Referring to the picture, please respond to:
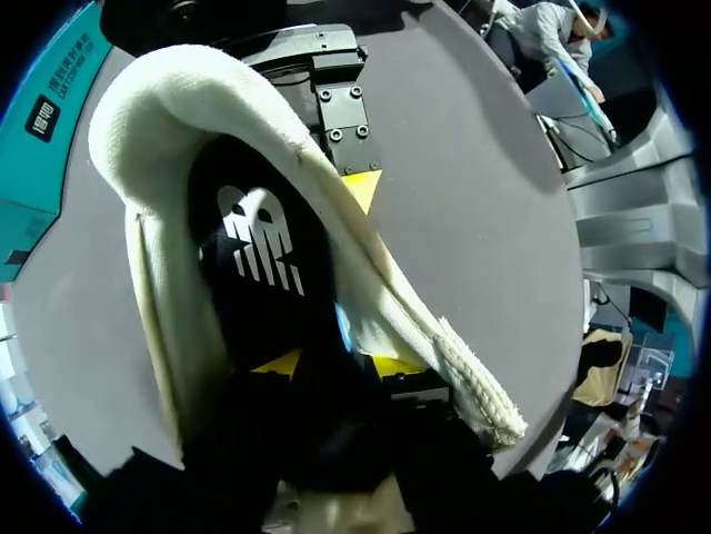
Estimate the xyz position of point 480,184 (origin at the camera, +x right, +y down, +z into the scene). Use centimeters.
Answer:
(11.4, -7.1, 17.1)

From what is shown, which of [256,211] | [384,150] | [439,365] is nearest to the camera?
[439,365]

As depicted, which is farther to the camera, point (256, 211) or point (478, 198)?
point (478, 198)

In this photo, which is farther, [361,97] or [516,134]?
[516,134]

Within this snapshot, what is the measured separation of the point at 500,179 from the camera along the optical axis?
176 mm

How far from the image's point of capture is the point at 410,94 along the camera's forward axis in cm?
16.2

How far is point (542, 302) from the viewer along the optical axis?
0.608ft

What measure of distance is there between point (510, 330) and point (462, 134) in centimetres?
18.6

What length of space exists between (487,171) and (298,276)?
0.185m

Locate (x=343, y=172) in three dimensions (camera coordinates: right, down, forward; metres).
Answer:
(-0.002, -0.038, 0.092)

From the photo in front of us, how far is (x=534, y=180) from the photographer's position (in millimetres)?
187

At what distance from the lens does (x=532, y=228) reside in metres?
0.183

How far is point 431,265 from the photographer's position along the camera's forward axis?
0.526 ft

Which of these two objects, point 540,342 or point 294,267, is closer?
point 294,267

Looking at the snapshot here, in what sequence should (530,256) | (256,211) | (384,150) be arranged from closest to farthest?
(256,211) < (384,150) < (530,256)

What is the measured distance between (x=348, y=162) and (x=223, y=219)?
6.7 cm

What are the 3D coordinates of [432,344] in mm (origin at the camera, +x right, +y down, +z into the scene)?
(32, 29, 81)

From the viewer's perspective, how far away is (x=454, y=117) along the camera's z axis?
0.555 feet

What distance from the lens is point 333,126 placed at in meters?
0.088

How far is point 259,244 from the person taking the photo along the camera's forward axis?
11.0cm

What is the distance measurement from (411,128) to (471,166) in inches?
2.42

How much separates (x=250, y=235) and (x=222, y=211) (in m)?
0.020

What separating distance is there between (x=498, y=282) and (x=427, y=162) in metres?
0.116
